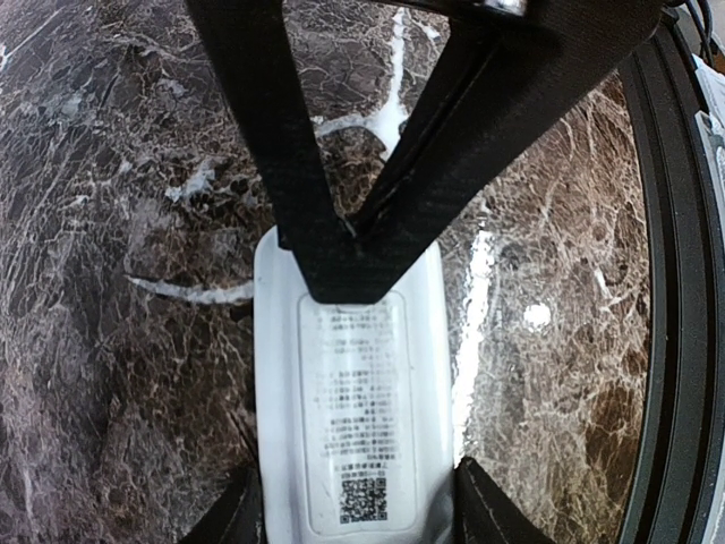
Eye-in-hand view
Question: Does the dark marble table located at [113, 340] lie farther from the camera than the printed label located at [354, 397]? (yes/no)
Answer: yes

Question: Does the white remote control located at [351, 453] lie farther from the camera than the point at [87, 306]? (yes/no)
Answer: no

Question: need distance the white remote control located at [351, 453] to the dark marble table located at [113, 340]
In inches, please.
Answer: about 3.1 in

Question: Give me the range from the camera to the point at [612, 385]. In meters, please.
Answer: about 0.109 m

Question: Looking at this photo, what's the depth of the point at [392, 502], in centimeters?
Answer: about 7.6 cm

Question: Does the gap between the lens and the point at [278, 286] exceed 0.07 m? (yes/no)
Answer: yes

